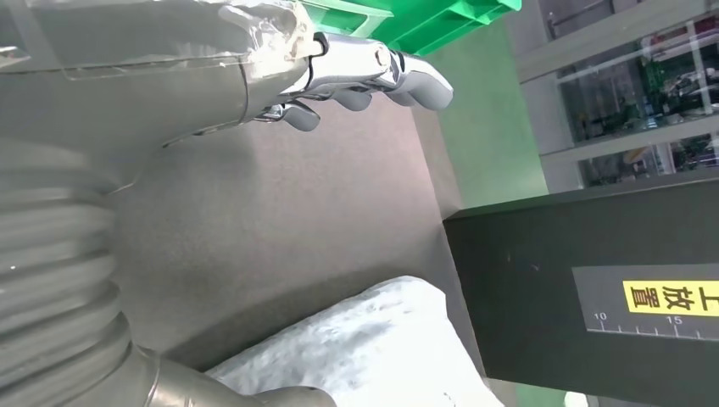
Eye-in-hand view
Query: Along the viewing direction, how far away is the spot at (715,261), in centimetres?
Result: 20.1
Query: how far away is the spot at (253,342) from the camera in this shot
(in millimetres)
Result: 173
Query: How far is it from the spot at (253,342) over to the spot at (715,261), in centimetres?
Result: 25.2
